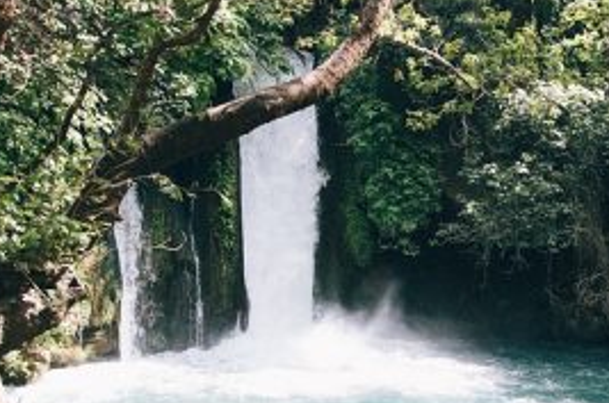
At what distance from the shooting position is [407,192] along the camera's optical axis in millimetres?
16282

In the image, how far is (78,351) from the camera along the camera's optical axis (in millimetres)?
12894

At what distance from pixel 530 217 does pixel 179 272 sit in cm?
774

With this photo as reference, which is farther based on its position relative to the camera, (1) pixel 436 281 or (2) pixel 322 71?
(1) pixel 436 281

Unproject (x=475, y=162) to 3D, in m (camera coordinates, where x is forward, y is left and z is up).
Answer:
(15.58, -4.08, 0.91)

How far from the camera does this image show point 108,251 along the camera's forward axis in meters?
13.3

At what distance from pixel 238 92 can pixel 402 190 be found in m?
4.84

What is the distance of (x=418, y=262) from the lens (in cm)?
1732

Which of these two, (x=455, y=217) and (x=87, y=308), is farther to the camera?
(x=455, y=217)

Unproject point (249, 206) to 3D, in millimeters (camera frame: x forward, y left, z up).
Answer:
(16572, 1254, -135)

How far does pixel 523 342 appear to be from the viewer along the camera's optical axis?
15.3 m

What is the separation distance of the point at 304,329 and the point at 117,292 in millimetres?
4828

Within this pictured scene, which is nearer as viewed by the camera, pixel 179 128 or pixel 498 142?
pixel 179 128

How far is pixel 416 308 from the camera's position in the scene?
17314 millimetres

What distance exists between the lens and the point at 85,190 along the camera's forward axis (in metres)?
3.36

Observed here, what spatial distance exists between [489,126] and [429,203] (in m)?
2.37

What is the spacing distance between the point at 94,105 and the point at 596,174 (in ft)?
34.6

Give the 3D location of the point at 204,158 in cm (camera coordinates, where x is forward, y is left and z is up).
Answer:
(1536, 215, 93)

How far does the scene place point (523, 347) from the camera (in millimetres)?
14856

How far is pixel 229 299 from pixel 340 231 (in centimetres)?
353

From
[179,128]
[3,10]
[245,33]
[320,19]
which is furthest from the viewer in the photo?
[320,19]

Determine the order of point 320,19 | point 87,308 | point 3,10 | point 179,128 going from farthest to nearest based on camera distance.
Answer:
point 320,19, point 87,308, point 179,128, point 3,10

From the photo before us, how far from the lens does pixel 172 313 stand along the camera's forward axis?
14648 millimetres
